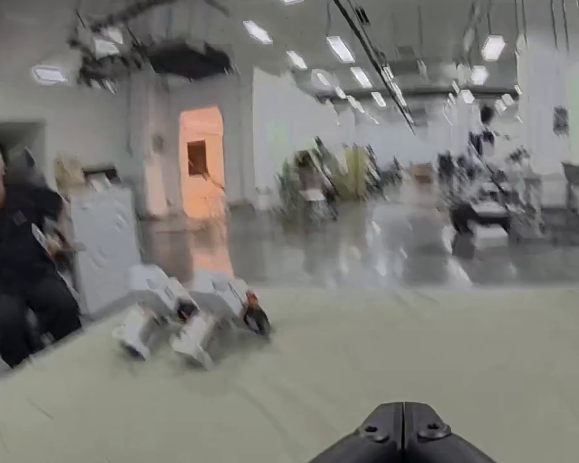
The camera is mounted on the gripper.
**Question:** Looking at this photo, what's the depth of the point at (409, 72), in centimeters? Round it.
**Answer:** Around 705 centimeters.

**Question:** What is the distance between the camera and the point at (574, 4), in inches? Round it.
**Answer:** Around 155 inches.

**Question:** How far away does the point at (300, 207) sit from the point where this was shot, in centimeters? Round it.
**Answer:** Around 583 centimeters.

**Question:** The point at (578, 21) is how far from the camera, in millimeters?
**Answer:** Around 3985 millimeters.

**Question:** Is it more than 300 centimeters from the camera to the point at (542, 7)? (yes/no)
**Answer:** Yes.

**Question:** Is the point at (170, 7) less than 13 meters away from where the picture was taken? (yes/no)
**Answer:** Yes.

